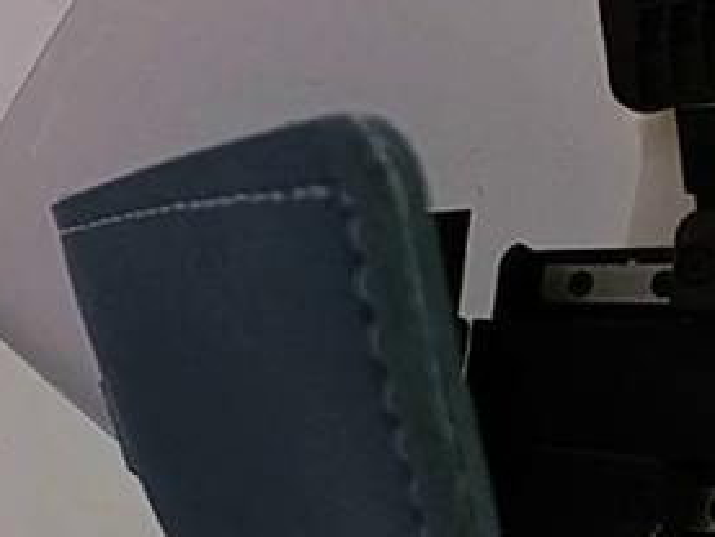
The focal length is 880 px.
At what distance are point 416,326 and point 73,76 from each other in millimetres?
824

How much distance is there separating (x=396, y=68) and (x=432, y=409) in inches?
28.15

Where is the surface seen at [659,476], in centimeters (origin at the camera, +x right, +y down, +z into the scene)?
(5.6, 3.8, 15.4)

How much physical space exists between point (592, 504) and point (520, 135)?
2.007 ft

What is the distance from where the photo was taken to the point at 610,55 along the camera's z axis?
18.0cm

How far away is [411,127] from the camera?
762mm

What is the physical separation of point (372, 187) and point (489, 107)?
27.48 inches

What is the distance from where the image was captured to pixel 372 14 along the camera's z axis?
75.6 centimetres

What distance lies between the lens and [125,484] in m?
0.754

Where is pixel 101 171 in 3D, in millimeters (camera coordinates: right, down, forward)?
(-245, -94, 822)

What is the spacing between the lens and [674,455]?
0.161 m

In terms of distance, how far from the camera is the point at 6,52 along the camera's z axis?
0.768 metres

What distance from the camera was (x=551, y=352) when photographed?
0.186 m

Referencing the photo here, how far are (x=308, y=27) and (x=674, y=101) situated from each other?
2.078 feet

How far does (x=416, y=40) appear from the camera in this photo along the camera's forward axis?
751 millimetres

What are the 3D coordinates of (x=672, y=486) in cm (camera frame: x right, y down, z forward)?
(5.9, 4.1, 15.6)

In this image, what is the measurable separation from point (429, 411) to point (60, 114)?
0.829 metres

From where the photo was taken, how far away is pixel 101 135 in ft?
2.685
